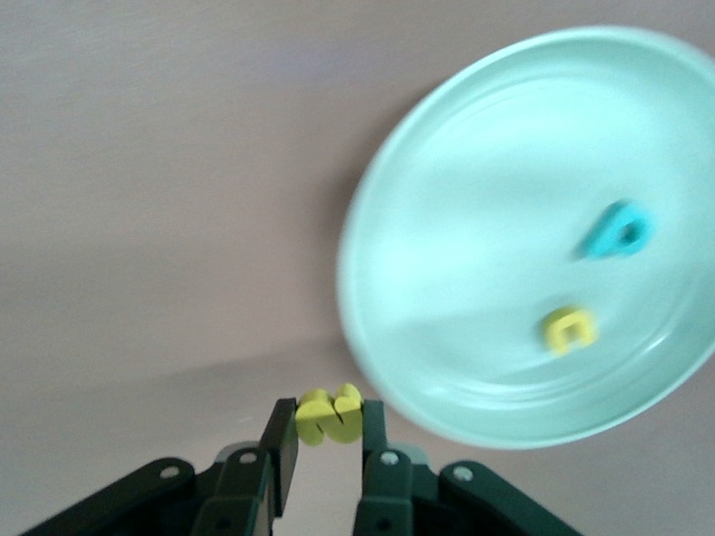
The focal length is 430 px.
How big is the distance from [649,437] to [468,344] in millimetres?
144

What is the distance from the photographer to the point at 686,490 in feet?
0.938

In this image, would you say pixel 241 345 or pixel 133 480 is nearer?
pixel 133 480

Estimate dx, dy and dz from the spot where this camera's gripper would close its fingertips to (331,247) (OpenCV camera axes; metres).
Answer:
(-0.003, -0.071, 0.047)

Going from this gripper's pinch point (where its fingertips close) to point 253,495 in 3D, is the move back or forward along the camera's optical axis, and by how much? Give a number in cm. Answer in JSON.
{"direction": "back", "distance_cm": 6.3}

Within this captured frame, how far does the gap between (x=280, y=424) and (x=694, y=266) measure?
0.710ft

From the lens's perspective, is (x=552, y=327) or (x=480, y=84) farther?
(x=552, y=327)

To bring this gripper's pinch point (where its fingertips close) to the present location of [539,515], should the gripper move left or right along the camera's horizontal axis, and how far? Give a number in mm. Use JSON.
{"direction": "right", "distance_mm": 50}

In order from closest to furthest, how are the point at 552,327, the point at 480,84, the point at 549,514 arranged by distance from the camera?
the point at 549,514 → the point at 480,84 → the point at 552,327

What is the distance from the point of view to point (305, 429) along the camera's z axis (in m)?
0.144

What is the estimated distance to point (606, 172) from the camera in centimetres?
20.5

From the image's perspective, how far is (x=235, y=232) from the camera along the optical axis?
0.205m

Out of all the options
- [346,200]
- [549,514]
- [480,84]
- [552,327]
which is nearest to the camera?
[549,514]

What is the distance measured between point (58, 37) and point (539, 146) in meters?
0.209

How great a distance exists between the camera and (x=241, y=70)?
182mm

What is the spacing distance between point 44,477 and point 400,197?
0.253 meters

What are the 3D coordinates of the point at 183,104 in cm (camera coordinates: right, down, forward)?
(-7.6, -7.1, 18.4)

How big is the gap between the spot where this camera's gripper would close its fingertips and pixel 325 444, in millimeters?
97

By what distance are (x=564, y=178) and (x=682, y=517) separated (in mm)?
262

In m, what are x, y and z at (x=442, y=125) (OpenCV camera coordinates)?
(0.036, -0.063, 0.188)

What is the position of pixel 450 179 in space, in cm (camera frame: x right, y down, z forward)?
(4.2, -4.2, 20.1)

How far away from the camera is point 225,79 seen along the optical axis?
0.599 feet

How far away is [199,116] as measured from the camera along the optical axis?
0.612 ft

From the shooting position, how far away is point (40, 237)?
0.198 m

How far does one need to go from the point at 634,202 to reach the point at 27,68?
0.277 metres

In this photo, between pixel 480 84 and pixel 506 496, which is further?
pixel 480 84

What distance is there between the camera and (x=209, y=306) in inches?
8.51
